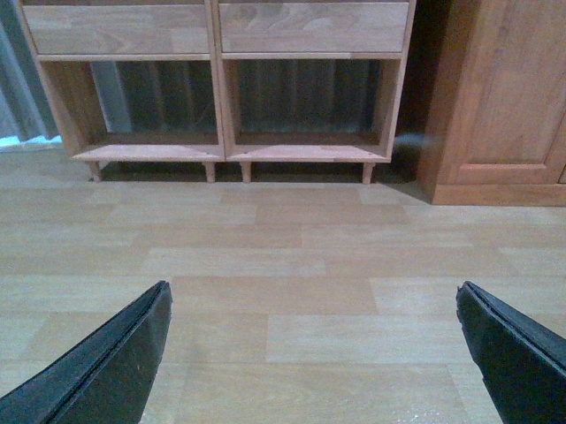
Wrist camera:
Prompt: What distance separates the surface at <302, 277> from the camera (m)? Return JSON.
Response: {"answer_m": 0.882}

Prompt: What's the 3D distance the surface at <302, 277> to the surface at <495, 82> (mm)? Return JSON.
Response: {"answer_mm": 765}

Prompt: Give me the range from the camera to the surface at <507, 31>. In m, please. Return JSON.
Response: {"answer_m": 0.906}

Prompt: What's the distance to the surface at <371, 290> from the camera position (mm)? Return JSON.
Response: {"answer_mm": 848}

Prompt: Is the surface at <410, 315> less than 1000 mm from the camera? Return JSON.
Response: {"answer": true}

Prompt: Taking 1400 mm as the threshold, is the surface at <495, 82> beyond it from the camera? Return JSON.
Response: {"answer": false}

